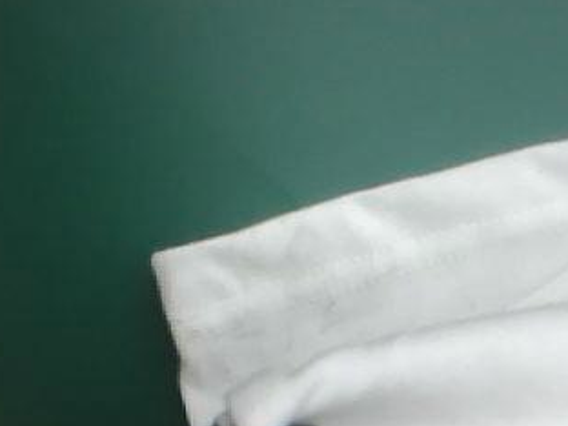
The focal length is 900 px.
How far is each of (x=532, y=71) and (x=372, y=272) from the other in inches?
2.47

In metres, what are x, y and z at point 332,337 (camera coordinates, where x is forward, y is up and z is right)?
(0.201, -0.028, 0.011)

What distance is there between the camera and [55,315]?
0.204m

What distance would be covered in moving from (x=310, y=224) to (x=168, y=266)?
0.111 ft

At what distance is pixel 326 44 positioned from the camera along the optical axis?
0.219 meters

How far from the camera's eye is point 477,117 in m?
0.216

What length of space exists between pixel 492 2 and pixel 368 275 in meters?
0.074

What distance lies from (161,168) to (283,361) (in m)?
0.054

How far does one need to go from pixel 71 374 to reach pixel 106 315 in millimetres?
15

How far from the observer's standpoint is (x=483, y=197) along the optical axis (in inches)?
8.23

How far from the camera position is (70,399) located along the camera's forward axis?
200 millimetres

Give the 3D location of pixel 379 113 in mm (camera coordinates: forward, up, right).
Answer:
(216, 24, 23)

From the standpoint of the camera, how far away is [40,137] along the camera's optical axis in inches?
8.35

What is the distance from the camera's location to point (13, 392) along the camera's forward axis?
0.657ft

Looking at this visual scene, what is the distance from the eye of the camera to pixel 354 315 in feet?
0.661

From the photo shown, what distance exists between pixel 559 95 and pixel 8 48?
13.2 cm

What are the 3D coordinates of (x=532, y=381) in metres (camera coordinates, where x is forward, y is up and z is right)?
(0.175, -0.033, 0.048)

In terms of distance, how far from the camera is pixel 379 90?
21.7 centimetres
